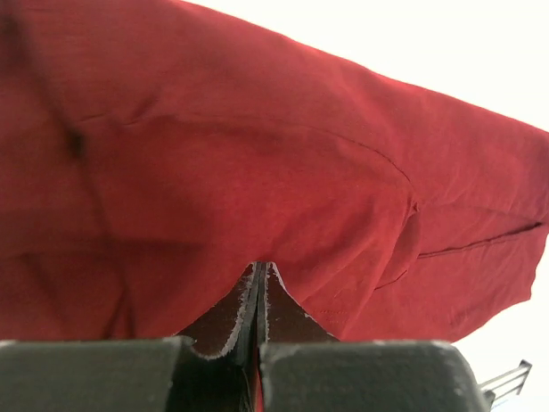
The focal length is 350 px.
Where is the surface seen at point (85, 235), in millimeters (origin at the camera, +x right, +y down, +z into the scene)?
(-74, 12, 135)

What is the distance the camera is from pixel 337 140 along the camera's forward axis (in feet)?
0.61

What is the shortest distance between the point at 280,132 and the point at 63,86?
88 millimetres

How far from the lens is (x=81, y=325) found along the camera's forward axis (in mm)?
146

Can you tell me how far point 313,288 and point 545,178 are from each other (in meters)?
0.38

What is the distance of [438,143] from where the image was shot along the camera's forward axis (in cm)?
25.2

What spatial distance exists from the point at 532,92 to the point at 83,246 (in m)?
0.41

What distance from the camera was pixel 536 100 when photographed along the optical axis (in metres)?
0.35

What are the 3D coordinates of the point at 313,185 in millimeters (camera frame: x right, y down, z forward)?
(22, -11, 193)

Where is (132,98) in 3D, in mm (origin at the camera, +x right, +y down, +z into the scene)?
(-50, -37, 122)

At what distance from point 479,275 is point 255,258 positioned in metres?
0.31

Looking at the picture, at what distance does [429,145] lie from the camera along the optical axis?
9.60 inches

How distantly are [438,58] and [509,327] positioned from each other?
19.22 inches

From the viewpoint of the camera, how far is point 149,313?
0.16 meters

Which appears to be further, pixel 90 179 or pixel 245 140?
pixel 245 140

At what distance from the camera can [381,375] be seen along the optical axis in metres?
0.03

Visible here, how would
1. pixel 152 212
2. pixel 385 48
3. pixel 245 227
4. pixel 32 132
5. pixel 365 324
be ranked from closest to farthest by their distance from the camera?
pixel 32 132
pixel 152 212
pixel 245 227
pixel 385 48
pixel 365 324

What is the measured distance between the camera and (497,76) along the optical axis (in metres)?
0.29

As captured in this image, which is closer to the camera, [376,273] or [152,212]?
[152,212]

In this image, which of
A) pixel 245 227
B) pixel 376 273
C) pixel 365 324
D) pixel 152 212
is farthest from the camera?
pixel 365 324

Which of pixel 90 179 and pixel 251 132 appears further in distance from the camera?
pixel 251 132

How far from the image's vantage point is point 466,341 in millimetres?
438

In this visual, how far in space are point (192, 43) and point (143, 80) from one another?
2.4cm
